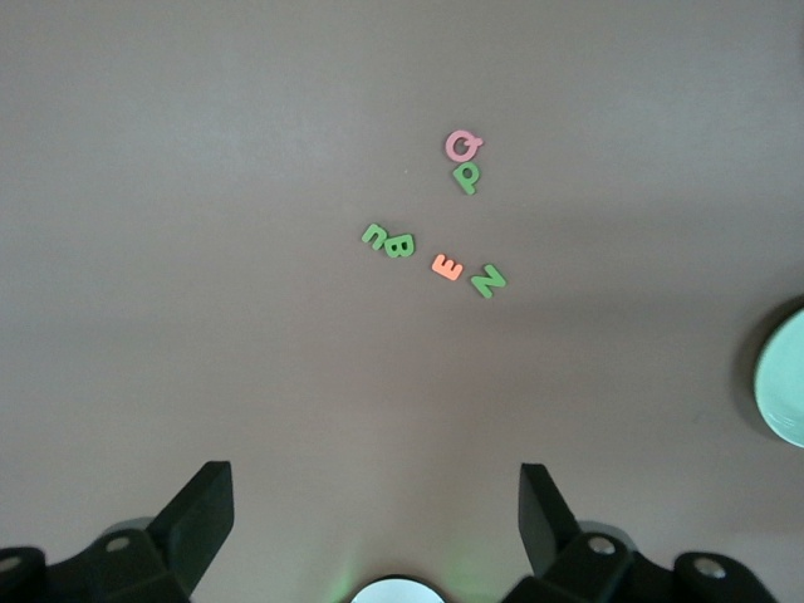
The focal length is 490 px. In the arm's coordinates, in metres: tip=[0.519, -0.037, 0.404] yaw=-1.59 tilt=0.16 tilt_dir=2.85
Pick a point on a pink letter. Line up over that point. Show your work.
Pink letter: pixel (459, 135)
Spot straight below the gripper: (412, 274)
Error right in the picture ≈ 0.053 m
Error up in the picture ≈ 0.152 m
Picture right, in the arm's axes = (cos(yaw), sin(yaw)) = (cos(-1.59), sin(-1.59)) = (-0.019, -1.000)
Picture up, in the arm's axes = (-sin(yaw), cos(yaw)) = (1.000, -0.019)
Move = error right × picture right + error up × picture up = 0.053 × (-0.019, -1.000) + 0.152 × (1.000, -0.019) = (0.151, -0.056) m
Goal = tip + move = (0.519, -0.037) + (0.151, -0.056) = (0.670, -0.093) m
Length of the move = √(0.151² + (-0.056)²) = 0.161 m
Lined up before moving (within 0.02 m)? 0.161 ≥ 0.02, so no
